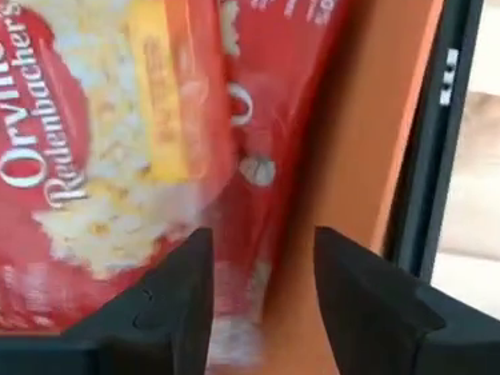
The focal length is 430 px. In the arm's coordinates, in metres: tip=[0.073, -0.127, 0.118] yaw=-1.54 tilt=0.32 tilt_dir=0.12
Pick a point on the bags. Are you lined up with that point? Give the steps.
Bags: at (92, 114)
Spot straight below the gripper: (260, 215)
Offset right in the image ~ -0.058 m
Offset up in the image ~ 0.036 m
Image right, in the arm's axes = (cos(yaw), sin(yaw)) = (cos(-1.54), sin(-1.54)) = (0.031, -1.000)
Image up, in the arm's axes = (-sin(yaw), cos(yaw)) = (1.000, 0.031)
Move = offset right * image right + offset up * image up = -0.058 * (0.031, -1.000) + 0.036 * (1.000, 0.031) = (0.034, 0.059) m
Goal = tip + move = (0.073, -0.127) + (0.034, 0.059) = (0.107, -0.068) m
Distance to move = sqrt(0.034**2 + 0.059**2) = 0.068 m
Lined up (within 0.02 m)? 0.068 >= 0.02, so no
